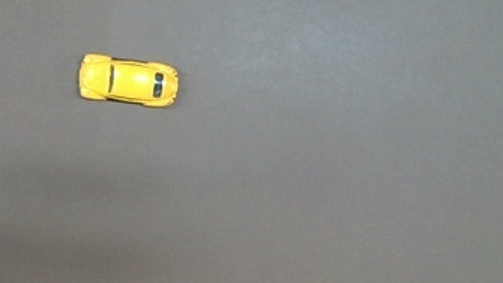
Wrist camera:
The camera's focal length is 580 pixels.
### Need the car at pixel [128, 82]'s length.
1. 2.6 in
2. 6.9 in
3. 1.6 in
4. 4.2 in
4

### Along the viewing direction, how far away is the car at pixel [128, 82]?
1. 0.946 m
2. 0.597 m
2

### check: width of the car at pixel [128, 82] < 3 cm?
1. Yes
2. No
2

